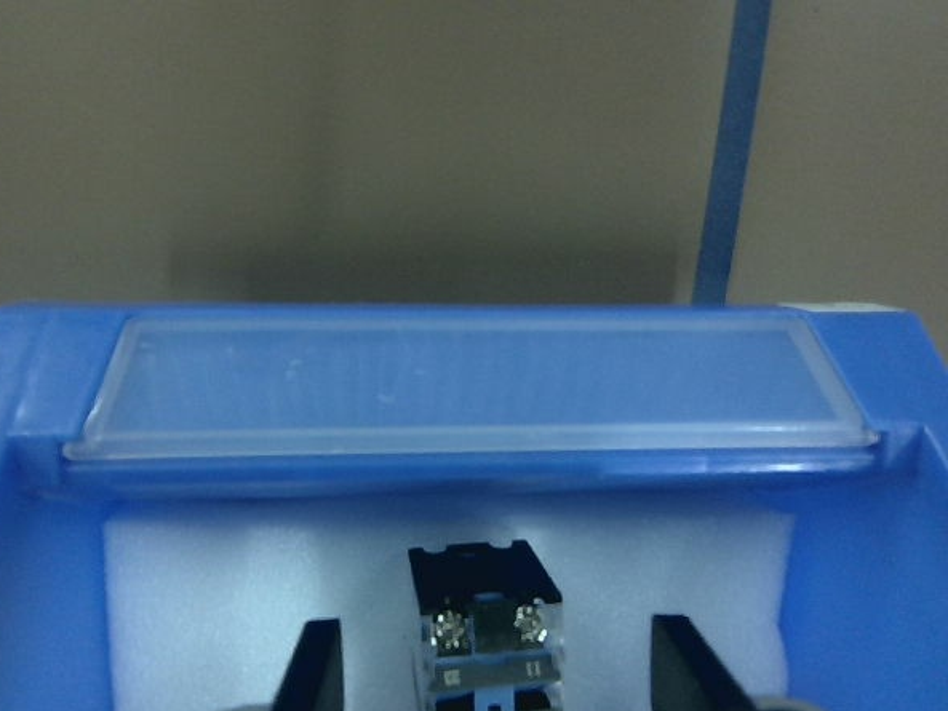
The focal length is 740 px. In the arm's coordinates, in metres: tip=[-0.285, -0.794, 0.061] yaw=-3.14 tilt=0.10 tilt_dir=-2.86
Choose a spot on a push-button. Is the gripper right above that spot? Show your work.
Push-button: at (485, 639)
Going straight down, the gripper lands at: (494, 651)
Gap right in the image: about -0.003 m
Gap up in the image: about 0.005 m
Image right, in the arm's axes = (cos(yaw), sin(yaw)) = (cos(-3.14), sin(-3.14)) = (-1.000, -0.002)
Image up, in the arm's axes = (-sin(yaw), cos(yaw)) = (0.002, -1.000)
Move = gap right * image right + gap up * image up = -0.003 * (-1.000, -0.002) + 0.005 * (0.002, -1.000) = (0.003, -0.005) m
Target = tip + move = (-0.285, -0.794) + (0.003, -0.005) = (-0.282, -0.799) m
Length of the move = sqrt(0.003^2 + (-0.005)^2) = 0.006 m
Lined up (within 0.02 m)? 0.006 < 0.02, so yes
